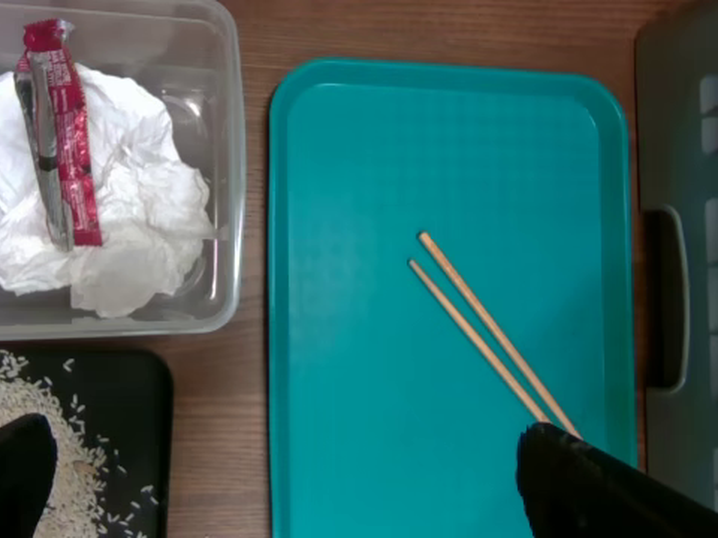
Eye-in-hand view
After going 500 mm forward, am I still short of the red wrapper? Answer in JSON. -> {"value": false}
For alignment with the red wrapper, what lateral step should the arm take, in millimetres? Answer in JSON. Count left as positive. -> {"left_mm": 126}
Measure how far the red wrapper sits above or below the gripper's centerline in the wrist view. (in millimetres) Answer in JSON. Positive means down. -> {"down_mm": -72}
